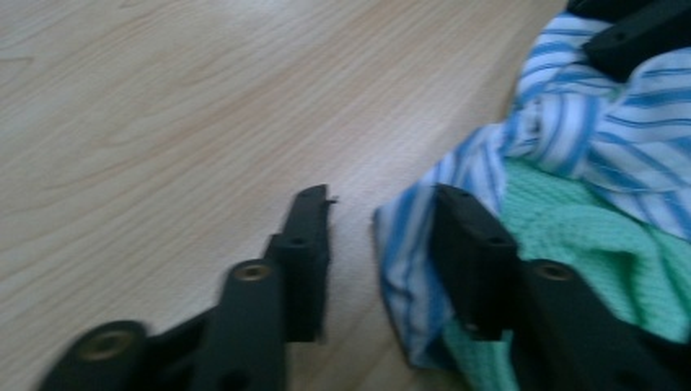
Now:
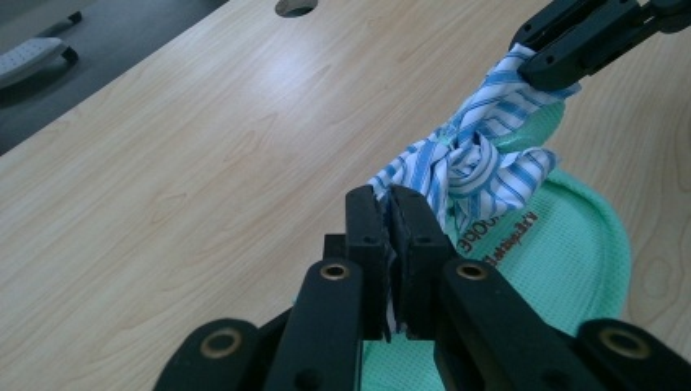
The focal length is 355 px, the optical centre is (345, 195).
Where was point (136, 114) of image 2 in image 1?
out of view
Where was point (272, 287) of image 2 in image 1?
[202, 283]
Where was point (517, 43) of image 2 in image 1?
moved
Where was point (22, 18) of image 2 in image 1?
out of view
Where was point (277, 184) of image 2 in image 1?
[230, 69]
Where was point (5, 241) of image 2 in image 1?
out of view
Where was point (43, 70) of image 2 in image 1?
out of view
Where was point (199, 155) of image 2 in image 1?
out of view
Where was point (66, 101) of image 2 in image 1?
out of view
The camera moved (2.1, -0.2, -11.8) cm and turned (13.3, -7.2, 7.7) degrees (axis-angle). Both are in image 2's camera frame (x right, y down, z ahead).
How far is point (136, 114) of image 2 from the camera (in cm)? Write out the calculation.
Same point in image 1: out of view, so can't triangulate
Depth: about 32.5 cm
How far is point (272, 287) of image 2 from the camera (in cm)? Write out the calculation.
Same point in image 1: (202, 283)
Lens distortion: small
Corrected for the turn = (202, 283) rotated by (-13.3, 7.2, -7.7) degrees = (260, 389)
Disparity in y = 389 - 287 = 102 px
Pixels from centre = 389 - 195 = 194 px
Depth = (focal length * move down - pixels from centre * move ahead) / disparity = (355 * (-0.2) - 194 * (-11.8)) / 102 = (-71 - (-2289.2)) / 102 = 2218.2 / 102 = 21.7 cm
